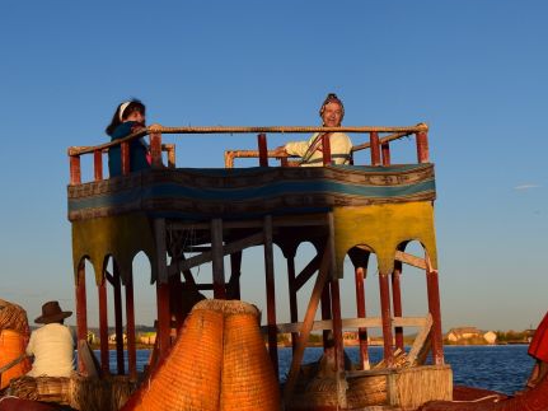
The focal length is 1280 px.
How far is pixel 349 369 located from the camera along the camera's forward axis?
21.1 metres

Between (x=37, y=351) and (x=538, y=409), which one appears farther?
(x=37, y=351)

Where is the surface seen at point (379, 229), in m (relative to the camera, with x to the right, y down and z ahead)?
(1.64, 0.38, 20.01)

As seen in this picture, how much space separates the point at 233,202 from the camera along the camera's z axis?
19.0m

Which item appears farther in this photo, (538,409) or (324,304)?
(324,304)

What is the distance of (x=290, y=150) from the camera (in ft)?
70.2

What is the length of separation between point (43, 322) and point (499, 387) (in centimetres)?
3976

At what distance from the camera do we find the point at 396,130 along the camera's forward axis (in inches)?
814

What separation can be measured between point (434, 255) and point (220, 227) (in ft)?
11.7

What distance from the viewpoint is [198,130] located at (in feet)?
62.2

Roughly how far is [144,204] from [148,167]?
112cm

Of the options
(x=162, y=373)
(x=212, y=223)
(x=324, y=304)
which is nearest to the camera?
(x=162, y=373)

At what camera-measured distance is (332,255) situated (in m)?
19.8

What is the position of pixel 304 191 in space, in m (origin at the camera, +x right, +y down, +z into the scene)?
(0.46, -0.21, 19.41)

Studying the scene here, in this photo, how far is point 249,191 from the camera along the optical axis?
1917 centimetres

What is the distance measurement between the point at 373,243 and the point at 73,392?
573cm

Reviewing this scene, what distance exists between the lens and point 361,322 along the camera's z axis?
20.7 metres

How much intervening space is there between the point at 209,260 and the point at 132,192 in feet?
5.07

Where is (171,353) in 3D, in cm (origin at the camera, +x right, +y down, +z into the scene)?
(-127, 182, 1577)

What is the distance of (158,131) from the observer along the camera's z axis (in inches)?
740

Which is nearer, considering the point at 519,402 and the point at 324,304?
the point at 519,402

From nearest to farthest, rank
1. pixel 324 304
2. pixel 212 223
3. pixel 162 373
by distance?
pixel 162 373 < pixel 212 223 < pixel 324 304

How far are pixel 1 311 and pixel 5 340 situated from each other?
23.6 inches
